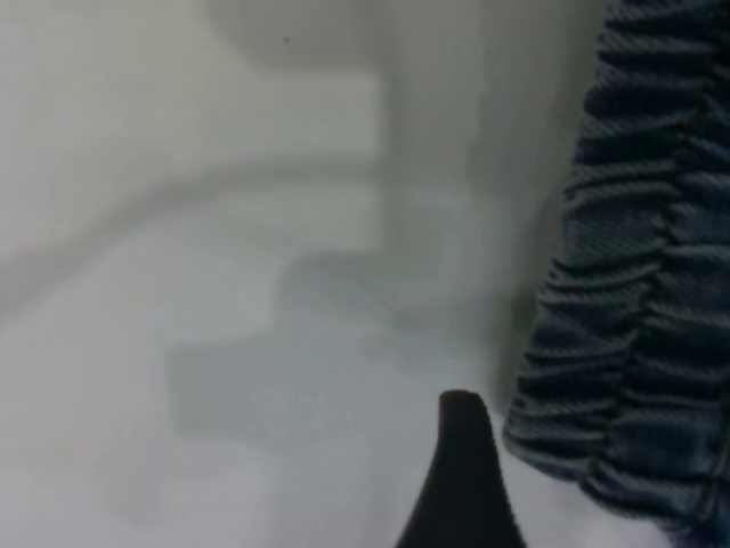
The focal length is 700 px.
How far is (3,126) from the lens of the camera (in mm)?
136

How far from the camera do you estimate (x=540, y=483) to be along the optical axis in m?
0.160

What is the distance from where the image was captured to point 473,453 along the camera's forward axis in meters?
0.102

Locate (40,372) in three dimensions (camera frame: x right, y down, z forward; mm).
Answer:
(-69, 19, 147)

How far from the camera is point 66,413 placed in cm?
14.9

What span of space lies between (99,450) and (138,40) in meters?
0.087

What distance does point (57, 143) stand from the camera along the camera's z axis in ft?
0.452

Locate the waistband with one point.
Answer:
(639, 287)

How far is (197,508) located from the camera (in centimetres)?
15.5

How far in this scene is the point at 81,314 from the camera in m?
0.148

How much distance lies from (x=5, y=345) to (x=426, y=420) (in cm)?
9.0

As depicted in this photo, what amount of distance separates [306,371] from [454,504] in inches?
2.69

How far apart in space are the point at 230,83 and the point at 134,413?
0.074m

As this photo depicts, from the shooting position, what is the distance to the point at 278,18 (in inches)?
5.41

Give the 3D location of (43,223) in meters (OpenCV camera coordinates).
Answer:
(-0.065, -0.012, 0.141)
